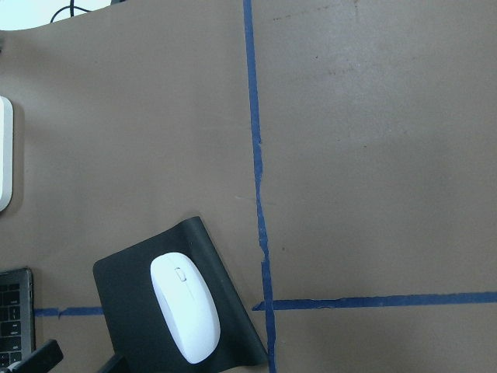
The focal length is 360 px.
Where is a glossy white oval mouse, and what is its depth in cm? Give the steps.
Location: (183, 295)
Opposite edges: (166, 253), (207, 356)
Size in the image = √((207 - 166)² + (356 - 253)²) = 111 px
True size ≈ 11.6 cm
Distance = focal length · true size / size in the image = 360 · 11.6 / 111 = 37.6 cm
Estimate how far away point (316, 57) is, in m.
0.405
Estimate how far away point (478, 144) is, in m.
0.349
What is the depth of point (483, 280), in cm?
33.2
